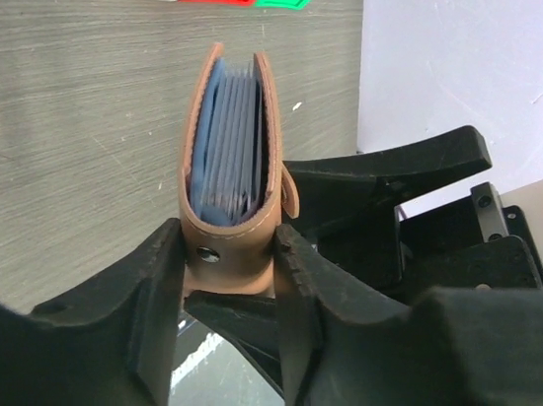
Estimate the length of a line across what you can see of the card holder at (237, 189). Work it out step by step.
Actual span: about 3.1 cm
Opposite edges: (178, 171), (283, 167)
Apparent span = sqrt((283 - 178)^2 + (171 - 167)^2) = 105 px
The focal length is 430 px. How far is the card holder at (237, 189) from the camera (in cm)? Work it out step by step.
Depth = focal length * actual span / apparent span = 430 * 3.1 / 105 = 12.7 cm
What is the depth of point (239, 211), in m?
0.12
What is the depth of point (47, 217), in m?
0.34
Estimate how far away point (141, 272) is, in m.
0.09
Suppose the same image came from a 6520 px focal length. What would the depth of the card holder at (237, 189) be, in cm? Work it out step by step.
Depth = focal length * actual span / apparent span = 6520 * 3.1 / 105 = 192.5 cm
